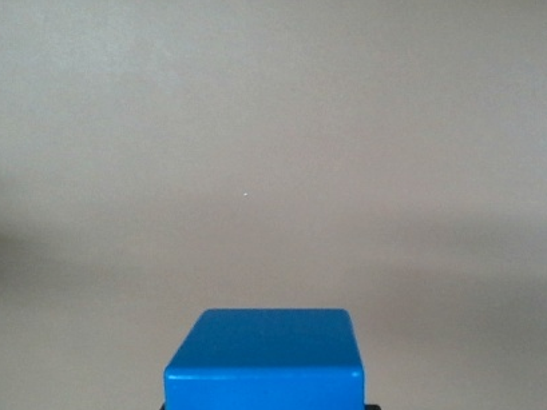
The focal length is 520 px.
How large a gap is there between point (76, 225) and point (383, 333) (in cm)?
31.8

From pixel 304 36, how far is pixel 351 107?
74 mm

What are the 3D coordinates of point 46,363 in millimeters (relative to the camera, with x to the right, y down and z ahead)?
(-237, 167, 543)

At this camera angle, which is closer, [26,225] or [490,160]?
[490,160]

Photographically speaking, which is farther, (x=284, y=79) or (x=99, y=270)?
(x=99, y=270)

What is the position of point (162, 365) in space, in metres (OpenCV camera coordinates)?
(-0.114, 0.166, 0.531)

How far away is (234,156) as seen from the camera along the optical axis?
0.49m

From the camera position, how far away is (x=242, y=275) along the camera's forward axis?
0.51m

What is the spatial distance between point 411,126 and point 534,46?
126 millimetres

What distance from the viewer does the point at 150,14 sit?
0.48 m

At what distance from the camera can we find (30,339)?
54.0 cm

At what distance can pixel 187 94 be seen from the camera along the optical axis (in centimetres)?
48.5

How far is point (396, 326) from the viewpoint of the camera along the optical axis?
50.0cm

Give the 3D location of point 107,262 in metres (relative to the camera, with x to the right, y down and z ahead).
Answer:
(-0.163, 0.057, 0.519)

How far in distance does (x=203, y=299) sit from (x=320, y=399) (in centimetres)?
40.5

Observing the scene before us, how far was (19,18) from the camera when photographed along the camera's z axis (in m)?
0.49

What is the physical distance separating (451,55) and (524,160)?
117 mm

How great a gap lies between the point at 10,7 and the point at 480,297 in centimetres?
51.0

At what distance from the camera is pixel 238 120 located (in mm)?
484

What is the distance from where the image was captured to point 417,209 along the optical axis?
1.574ft
